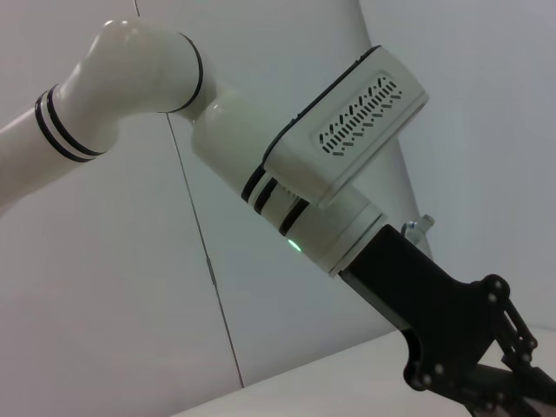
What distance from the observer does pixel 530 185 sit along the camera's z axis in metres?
0.639

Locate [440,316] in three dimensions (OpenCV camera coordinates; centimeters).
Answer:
(10.1, 6.9, 34.4)

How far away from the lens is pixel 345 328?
838mm

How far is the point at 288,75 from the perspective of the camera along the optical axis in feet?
2.769

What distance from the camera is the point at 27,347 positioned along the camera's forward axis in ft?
2.420

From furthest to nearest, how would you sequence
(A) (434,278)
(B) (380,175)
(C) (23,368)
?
(B) (380,175)
(C) (23,368)
(A) (434,278)

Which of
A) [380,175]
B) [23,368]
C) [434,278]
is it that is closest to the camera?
[434,278]

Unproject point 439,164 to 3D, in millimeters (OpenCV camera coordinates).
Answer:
(231, -68, 786)

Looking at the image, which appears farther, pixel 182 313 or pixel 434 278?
pixel 182 313

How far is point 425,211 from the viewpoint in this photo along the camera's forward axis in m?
0.847

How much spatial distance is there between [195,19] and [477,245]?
541 mm

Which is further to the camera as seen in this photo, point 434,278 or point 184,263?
point 184,263

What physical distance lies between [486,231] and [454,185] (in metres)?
0.082

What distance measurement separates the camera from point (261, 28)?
839mm

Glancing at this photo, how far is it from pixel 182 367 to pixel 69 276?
0.683 feet

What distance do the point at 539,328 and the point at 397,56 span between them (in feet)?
1.441

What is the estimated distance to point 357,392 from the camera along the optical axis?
2.126ft

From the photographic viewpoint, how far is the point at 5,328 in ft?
2.408

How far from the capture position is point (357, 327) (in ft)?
2.763

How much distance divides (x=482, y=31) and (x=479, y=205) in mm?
227

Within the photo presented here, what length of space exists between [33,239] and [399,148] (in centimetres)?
57.9

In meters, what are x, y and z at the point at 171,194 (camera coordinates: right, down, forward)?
(-0.169, -0.024, 0.793)

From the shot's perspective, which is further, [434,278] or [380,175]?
[380,175]
